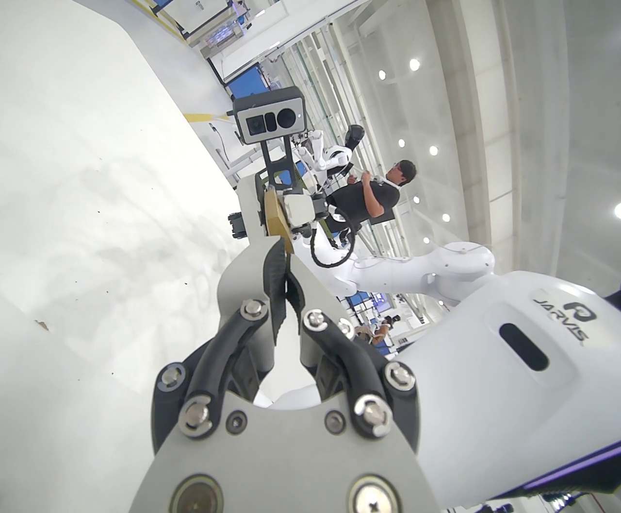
A straight line from the white table @ (96, 194) to the gold lock @ (273, 218) would be 0.22 metres long.
Measured point to point, the spot at (448, 59) and the spot at (421, 219) are 3.15 metres apart.
From where the picture was taken, the gold lock @ (273, 218) is about 0.13 metres away.
The estimated distance from the spot at (103, 299) to the spot at (66, 308) is 0.03 metres.
From where the picture was taken, the white table @ (96, 194) is about 0.23 metres away.
